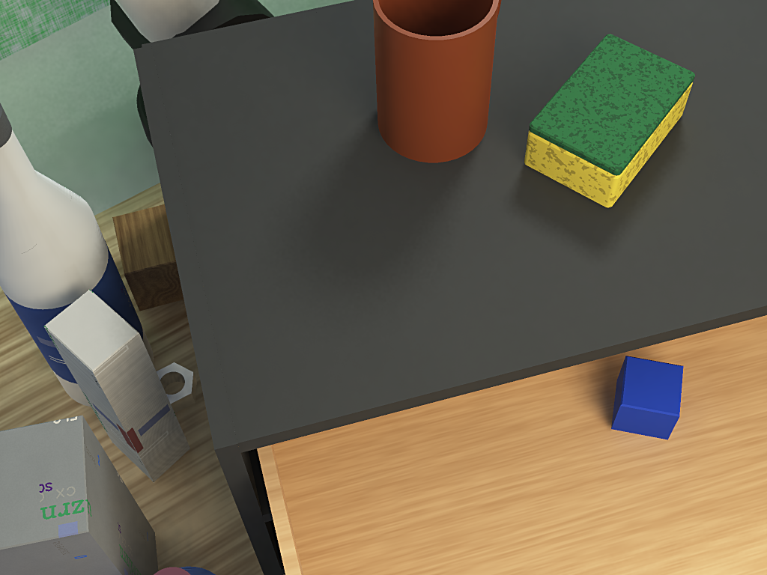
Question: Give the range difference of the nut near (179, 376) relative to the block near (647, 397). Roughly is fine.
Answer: By about 19 cm.

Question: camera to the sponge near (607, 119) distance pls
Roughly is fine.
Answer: 62 cm from the camera.

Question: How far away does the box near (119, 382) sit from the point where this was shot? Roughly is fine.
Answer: I'd say 66 cm.

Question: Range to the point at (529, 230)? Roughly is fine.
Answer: Looks like 62 cm.

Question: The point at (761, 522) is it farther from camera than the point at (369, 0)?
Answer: No.

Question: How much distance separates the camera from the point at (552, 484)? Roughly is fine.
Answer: I'd say 65 cm.

